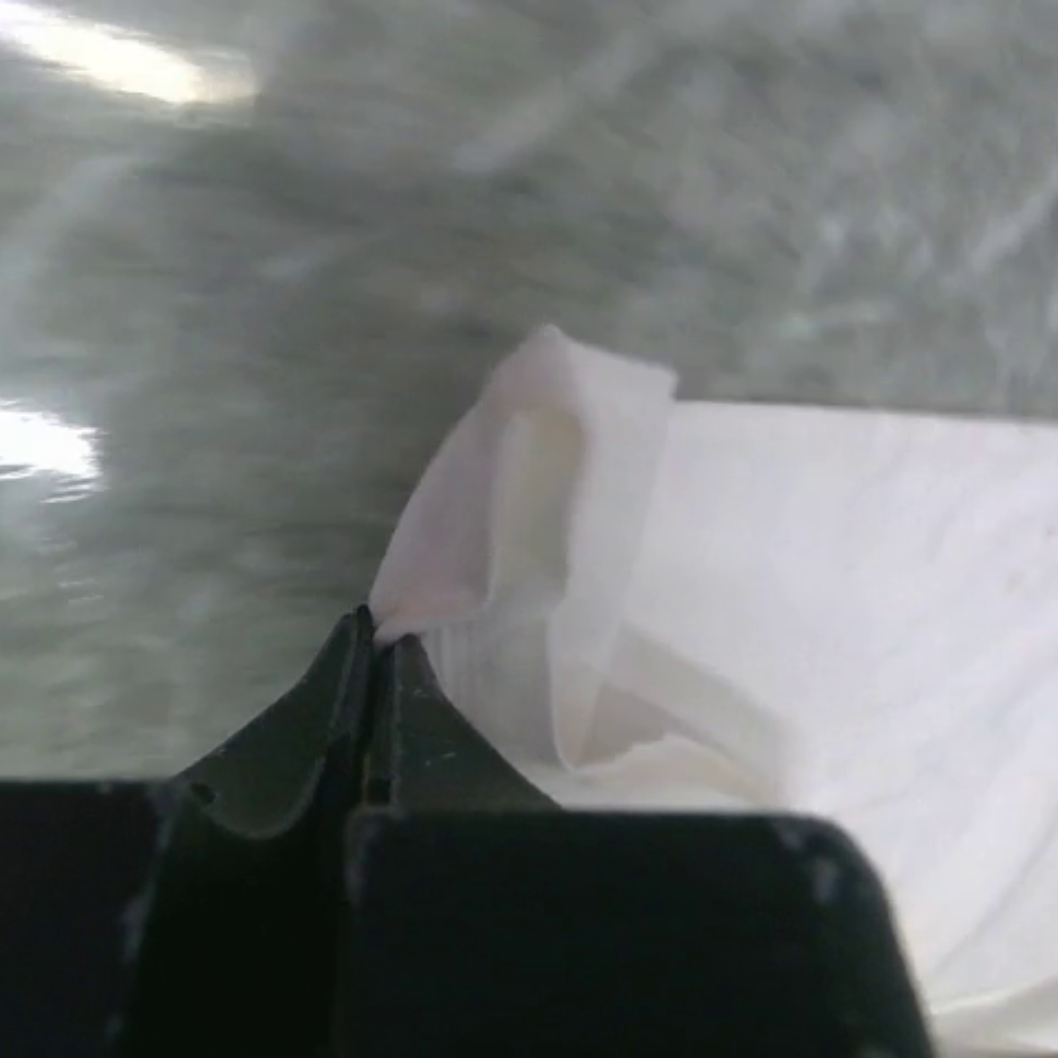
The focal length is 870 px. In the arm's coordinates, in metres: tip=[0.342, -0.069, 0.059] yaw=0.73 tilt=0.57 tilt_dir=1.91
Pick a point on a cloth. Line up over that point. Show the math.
Cloth: pixel (849, 618)
Spot straight below the gripper: (342, 541)
Offset right in the picture ≈ 0.133 m
Offset up in the picture ≈ -0.031 m
Picture right, in the arm's axes = (cos(yaw), sin(yaw)) = (cos(0.73), sin(0.73)) = (0.745, 0.667)
Picture up, in the arm's axes = (-sin(yaw), cos(yaw)) = (-0.667, 0.745)
Move = offset right · picture right + offset up · picture up = 0.133 · (0.745, 0.667) + (-0.031) · (-0.667, 0.745) = (0.120, 0.066) m
Target = tip + move = (0.342, -0.069) + (0.120, 0.066) = (0.462, -0.003) m
Length of the move = √(0.120² + 0.066²) = 0.137 m
Lined up before moving (within 0.02 m)? 0.137 ≥ 0.02, so no
